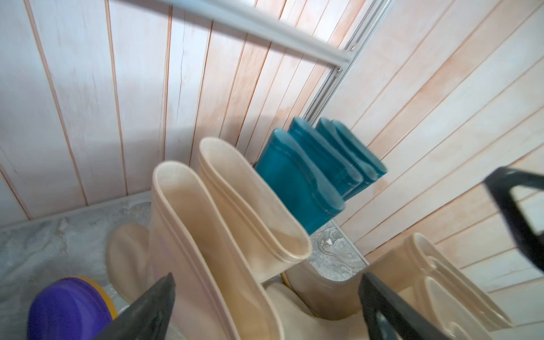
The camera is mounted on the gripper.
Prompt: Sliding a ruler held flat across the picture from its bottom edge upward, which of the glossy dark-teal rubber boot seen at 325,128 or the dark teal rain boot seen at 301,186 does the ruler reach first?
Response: The dark teal rain boot

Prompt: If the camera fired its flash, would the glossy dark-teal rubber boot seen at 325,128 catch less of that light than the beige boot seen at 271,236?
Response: Yes

